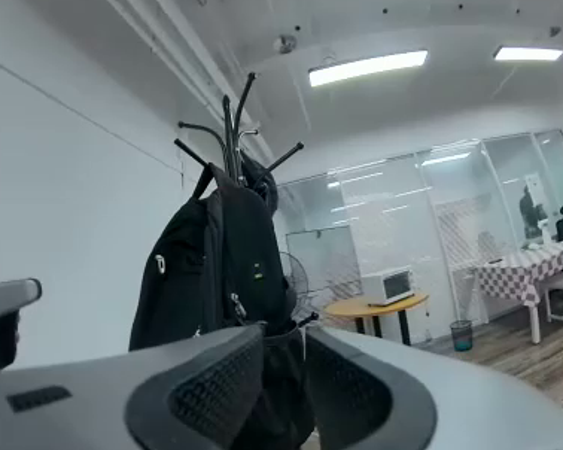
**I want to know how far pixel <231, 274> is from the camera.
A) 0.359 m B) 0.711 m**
A)

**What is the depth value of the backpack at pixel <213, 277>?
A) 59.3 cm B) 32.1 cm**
B)

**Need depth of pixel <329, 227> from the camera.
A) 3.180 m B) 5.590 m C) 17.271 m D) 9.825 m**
A)

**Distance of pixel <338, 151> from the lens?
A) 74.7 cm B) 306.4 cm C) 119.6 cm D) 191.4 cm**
B)

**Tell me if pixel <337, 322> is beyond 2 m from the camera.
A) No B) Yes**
B)

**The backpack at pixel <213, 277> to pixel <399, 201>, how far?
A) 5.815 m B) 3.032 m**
B)

